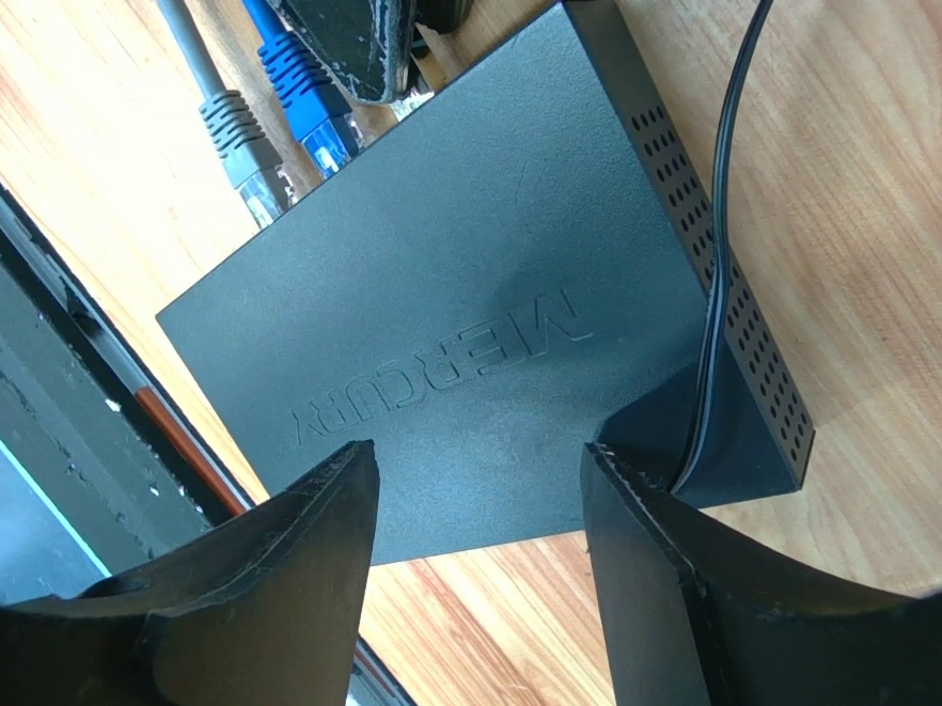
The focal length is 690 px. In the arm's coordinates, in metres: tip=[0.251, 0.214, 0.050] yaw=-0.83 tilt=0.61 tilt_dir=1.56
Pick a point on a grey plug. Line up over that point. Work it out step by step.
Grey plug: pixel (234, 132)
Going straight down, the gripper lands at: (510, 431)
Error right in the picture ≈ -0.087 m
Error up in the picture ≈ 0.061 m
Picture right, in the arm's axes = (cos(yaw), sin(yaw)) = (cos(-0.83), sin(-0.83)) = (0.675, -0.738)
Picture up, in the arm's axes = (-sin(yaw), cos(yaw)) = (0.738, 0.675)
Move = error right · picture right + error up · picture up = -0.087 · (0.675, -0.738) + 0.061 · (0.738, 0.675) = (-0.014, 0.105) m
New position = tip + move = (0.251, 0.214) + (-0.014, 0.105) = (0.237, 0.319) m
Length of the move = √((-0.014)² + 0.105²) = 0.106 m
Lined up before the move (within 0.02 m)? 0.106 ≥ 0.02, so no
